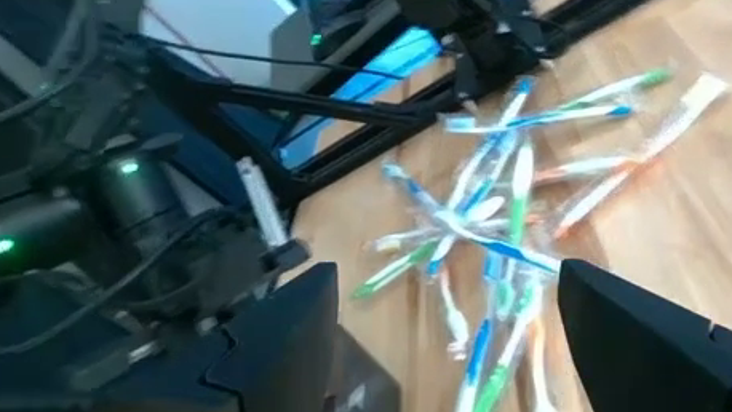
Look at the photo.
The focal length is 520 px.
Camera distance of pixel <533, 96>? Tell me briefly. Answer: The picture puts pixel <533, 96> at a depth of 57.2 centimetres.
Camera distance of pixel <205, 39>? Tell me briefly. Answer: The picture puts pixel <205, 39> at a depth of 375.3 centimetres.
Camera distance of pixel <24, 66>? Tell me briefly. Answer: The picture puts pixel <24, 66> at a depth of 256.4 centimetres.
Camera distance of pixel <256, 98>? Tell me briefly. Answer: The picture puts pixel <256, 98> at a depth of 68.5 centimetres.
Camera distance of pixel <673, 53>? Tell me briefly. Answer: The picture puts pixel <673, 53> at a depth of 46.6 centimetres.
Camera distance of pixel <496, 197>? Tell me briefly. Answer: The picture puts pixel <496, 197> at a depth of 48.1 centimetres.
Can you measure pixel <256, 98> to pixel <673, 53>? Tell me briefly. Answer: The 3D distance between pixel <256, 98> and pixel <673, 53> comes to 48.9 centimetres.
